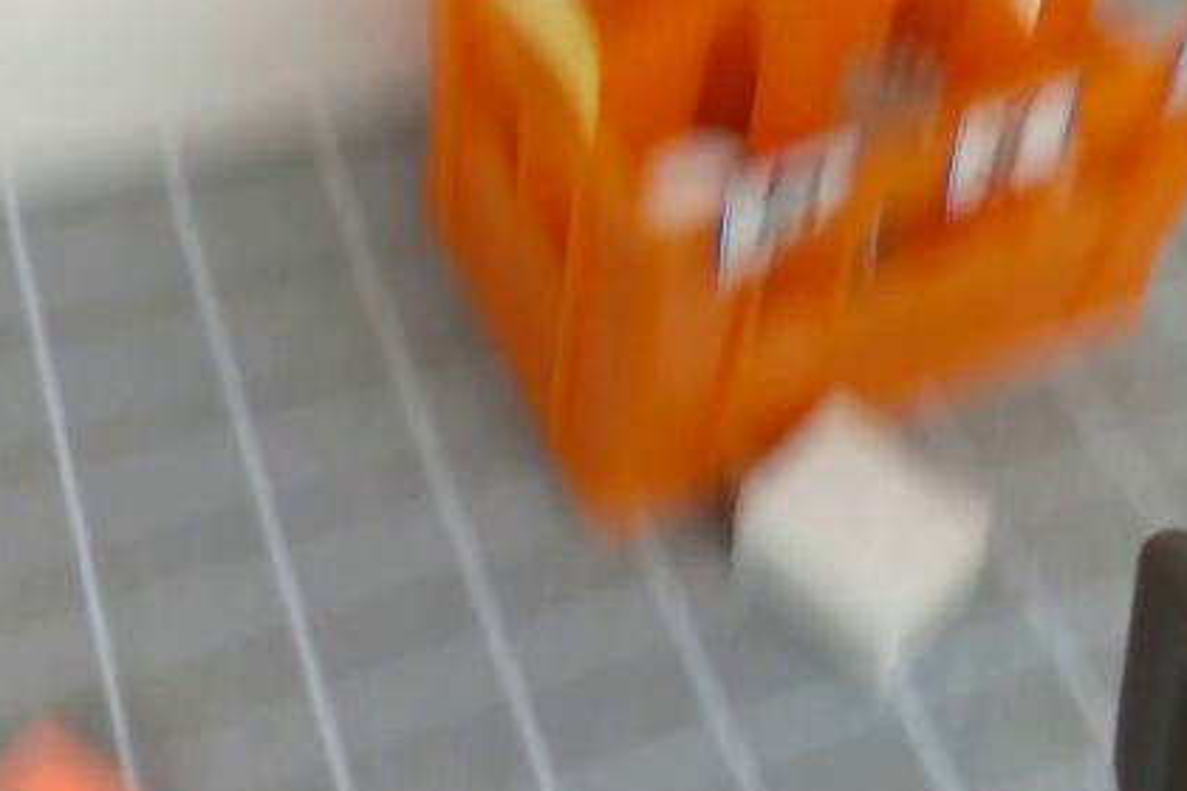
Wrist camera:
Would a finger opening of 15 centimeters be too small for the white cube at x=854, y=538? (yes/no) No.
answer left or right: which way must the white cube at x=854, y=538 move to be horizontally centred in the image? Left.
